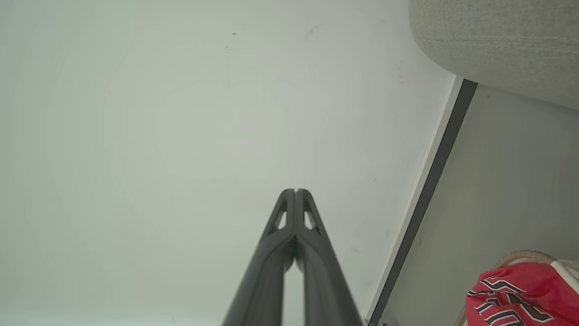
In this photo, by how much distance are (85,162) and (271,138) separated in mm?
488

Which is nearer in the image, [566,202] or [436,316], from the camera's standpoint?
[566,202]

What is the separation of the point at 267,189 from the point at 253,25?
401 millimetres

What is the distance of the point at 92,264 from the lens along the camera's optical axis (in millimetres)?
809

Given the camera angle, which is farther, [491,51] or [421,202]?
[421,202]

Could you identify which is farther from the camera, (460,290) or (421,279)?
(421,279)

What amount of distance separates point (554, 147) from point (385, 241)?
530 millimetres

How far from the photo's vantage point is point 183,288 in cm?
87.7

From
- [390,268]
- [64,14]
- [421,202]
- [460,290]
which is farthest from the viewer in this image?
[390,268]

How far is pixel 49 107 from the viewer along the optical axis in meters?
0.588

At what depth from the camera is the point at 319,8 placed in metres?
0.532

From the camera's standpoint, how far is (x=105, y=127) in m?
0.618

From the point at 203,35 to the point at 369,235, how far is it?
728mm

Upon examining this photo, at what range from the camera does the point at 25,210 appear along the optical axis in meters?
0.706

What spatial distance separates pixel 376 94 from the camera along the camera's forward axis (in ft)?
2.010

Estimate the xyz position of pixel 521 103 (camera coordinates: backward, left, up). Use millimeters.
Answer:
(-487, -478, 125)

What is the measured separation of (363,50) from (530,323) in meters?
0.568

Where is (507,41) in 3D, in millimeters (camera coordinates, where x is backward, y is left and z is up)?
(-191, -174, 98)

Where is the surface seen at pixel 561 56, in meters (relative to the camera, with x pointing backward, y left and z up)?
(-0.155, -0.183, 0.073)

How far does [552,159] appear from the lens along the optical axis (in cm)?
41.5

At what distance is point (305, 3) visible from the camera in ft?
1.729

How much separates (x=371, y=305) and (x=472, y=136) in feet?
2.439

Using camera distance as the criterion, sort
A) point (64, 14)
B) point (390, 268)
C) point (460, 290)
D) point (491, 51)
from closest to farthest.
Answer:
point (491, 51), point (64, 14), point (460, 290), point (390, 268)
